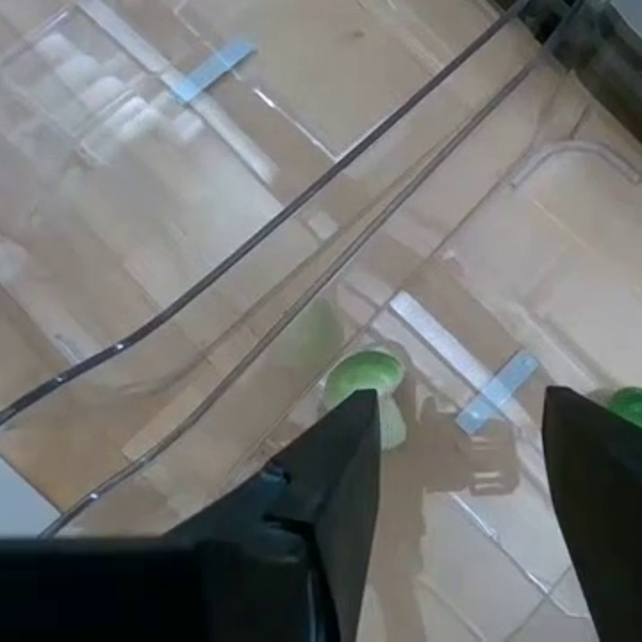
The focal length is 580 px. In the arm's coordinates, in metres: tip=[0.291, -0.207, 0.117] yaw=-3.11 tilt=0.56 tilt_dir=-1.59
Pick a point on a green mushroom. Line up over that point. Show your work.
Green mushroom: pixel (371, 371)
Where the gripper would land: (419, 429)
Offset right in the image ≈ -0.017 m
Offset up in the image ≈ 0.020 m
Image right, in the arm's axes = (cos(yaw), sin(yaw)) = (cos(-3.11), sin(-3.11)) = (-1.000, -0.032)
Image up, in the arm's axes = (-sin(yaw), cos(yaw)) = (0.032, -1.000)
Move = offset right × image right + offset up × image up = -0.017 × (-1.000, -0.032) + 0.020 × (0.032, -1.000) = (0.018, -0.019) m
New position = tip + move = (0.291, -0.207) + (0.018, -0.019) = (0.309, -0.226) m
Length of the move = √(0.018² + (-0.019)²) = 0.026 m
Lined up before the move (within 0.02 m)? 0.026 ≥ 0.02, so no
